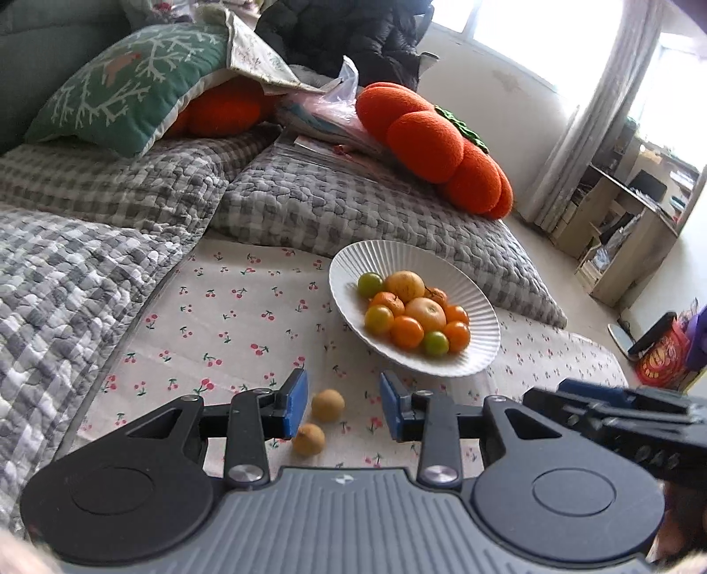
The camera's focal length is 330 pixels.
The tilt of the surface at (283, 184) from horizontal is 6°.
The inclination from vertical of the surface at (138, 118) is 36°.
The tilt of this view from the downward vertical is 52°.
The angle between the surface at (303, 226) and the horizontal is 67°.
